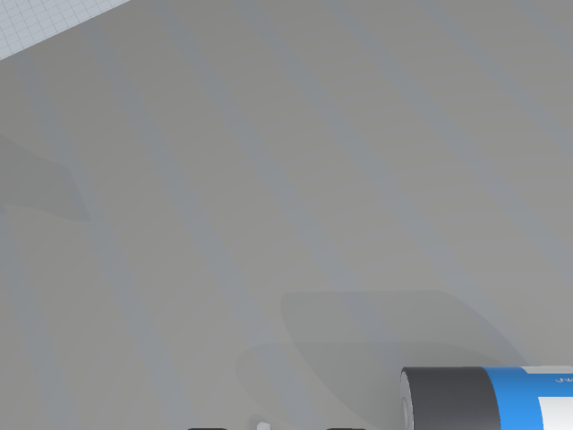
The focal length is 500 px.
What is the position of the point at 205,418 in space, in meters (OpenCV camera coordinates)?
(-0.033, 0.084, 0.208)

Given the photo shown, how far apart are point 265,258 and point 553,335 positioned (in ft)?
0.417

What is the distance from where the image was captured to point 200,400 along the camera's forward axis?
0.211m

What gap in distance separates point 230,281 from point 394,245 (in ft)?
0.253

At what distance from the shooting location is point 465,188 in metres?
0.242

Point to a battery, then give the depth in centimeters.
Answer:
(486, 398), 17.2 centimeters

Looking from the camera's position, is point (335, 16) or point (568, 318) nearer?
point (568, 318)

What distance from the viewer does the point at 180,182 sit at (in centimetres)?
25.6

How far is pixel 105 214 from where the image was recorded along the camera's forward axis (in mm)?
252

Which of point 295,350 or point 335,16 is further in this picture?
point 335,16

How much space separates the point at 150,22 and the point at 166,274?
0.161 meters

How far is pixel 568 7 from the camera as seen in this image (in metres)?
0.284

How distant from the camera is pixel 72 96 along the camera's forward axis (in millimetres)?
285

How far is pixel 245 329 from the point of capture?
0.222 meters

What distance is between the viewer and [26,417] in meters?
0.213

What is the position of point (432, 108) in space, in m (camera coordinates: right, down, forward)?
(0.076, -0.055, 0.262)

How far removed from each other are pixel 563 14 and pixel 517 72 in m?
0.050

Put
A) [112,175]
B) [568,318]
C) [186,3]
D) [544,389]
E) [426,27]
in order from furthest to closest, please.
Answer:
[186,3]
[426,27]
[112,175]
[568,318]
[544,389]
